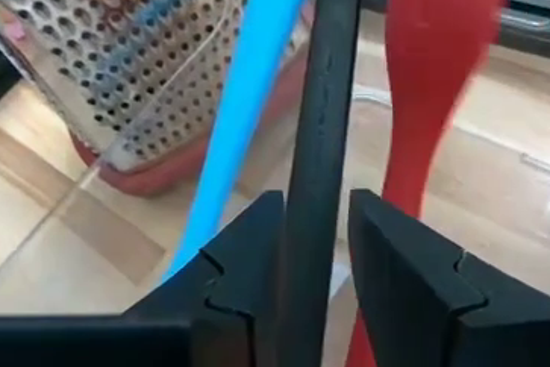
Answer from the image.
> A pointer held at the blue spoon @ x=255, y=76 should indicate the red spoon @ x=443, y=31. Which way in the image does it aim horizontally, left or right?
right
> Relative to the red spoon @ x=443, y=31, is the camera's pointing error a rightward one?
no
